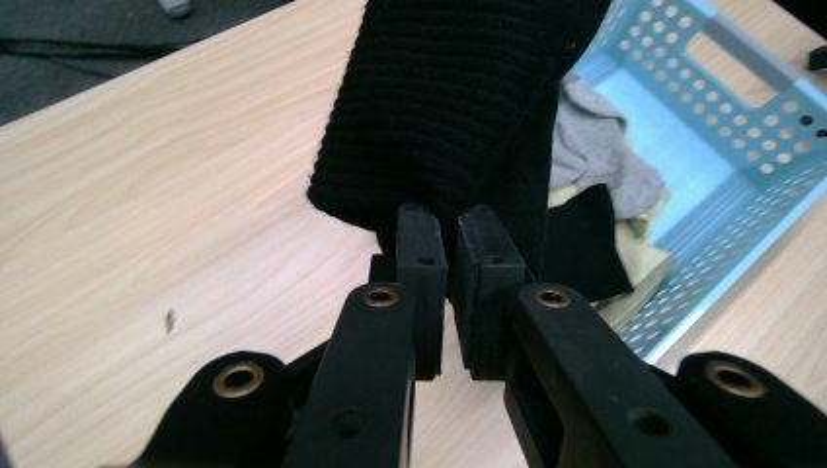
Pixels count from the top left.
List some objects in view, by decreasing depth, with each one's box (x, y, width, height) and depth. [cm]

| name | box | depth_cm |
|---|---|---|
| blue plastic basket | [575, 0, 252, 363] | 37.9 |
| black cloth | [540, 185, 94, 115] | 31.6 |
| beige cloth | [548, 183, 127, 149] | 30.9 |

